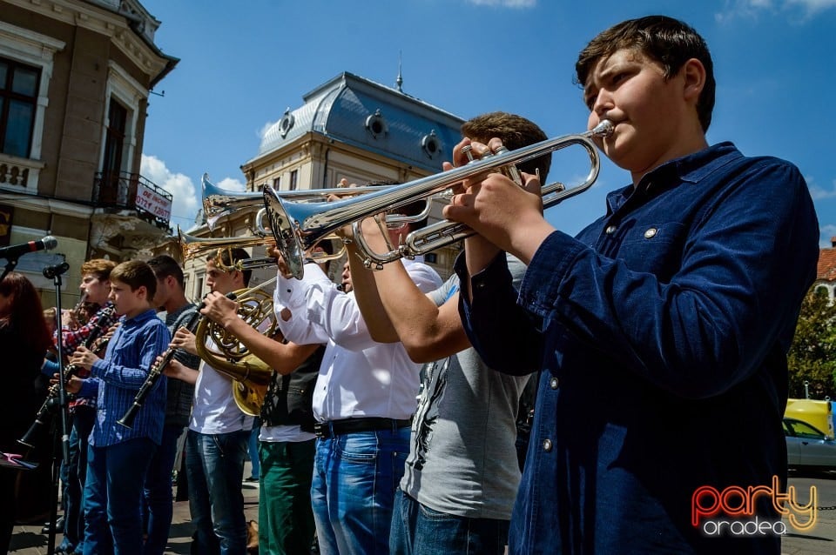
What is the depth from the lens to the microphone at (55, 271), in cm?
509.0
